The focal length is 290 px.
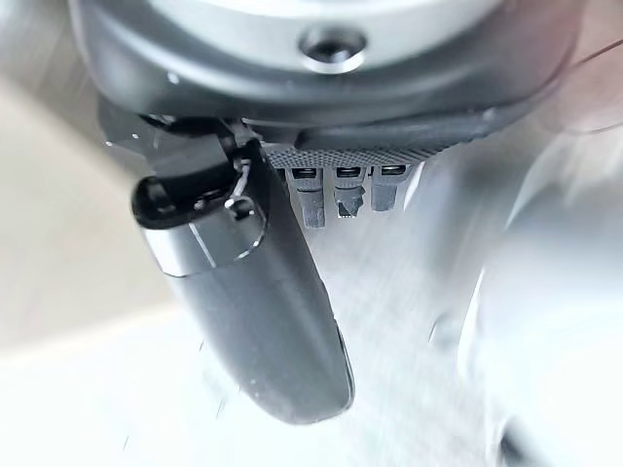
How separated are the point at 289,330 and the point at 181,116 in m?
0.053

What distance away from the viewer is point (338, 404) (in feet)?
0.301

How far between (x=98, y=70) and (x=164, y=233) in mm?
28

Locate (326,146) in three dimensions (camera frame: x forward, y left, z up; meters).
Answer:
(0.065, -0.004, 0.022)

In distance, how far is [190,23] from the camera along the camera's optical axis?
42 mm

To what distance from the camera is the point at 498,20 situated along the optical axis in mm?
41

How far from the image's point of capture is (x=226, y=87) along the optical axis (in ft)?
0.155

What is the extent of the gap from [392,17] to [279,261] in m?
0.048

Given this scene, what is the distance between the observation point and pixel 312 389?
8.5 centimetres

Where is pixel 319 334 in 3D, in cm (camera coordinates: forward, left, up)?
(7.9, -0.3, -2.4)

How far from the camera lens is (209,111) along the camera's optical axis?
5.3 centimetres

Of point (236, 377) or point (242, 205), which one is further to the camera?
point (236, 377)

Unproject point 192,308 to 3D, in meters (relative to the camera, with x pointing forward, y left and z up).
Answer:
(0.066, 0.026, -0.014)

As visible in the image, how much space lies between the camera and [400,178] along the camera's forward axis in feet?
0.406

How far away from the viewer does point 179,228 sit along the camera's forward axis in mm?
55

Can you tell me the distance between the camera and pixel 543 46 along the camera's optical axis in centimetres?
4.5

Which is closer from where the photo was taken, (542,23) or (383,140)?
(542,23)

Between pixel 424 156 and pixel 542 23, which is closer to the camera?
pixel 542 23

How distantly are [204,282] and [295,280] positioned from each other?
2.0 centimetres

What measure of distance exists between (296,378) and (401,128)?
68 mm

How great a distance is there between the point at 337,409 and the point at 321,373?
0.060ft
